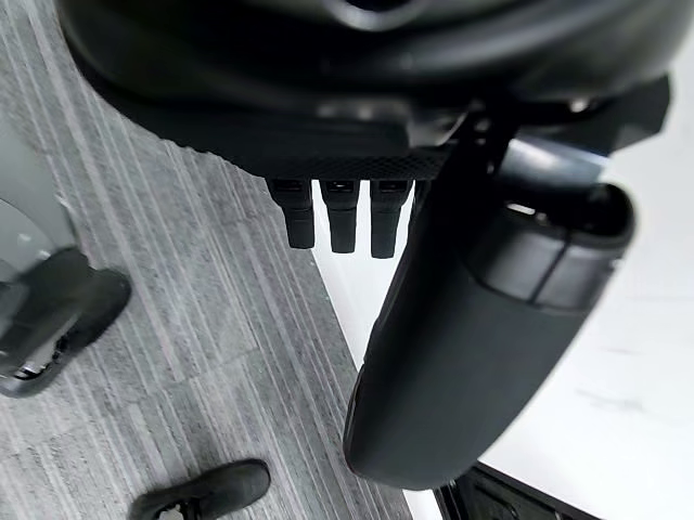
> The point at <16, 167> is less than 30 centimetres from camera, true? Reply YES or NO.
YES.
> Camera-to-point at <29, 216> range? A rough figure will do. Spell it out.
Twenty centimetres.
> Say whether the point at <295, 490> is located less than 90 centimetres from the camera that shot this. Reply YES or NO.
YES.
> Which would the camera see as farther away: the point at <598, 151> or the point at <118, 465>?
The point at <118, 465>.
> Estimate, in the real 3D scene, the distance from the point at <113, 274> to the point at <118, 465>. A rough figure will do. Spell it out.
Twenty-seven centimetres.
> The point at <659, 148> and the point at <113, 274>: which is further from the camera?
The point at <113, 274>.
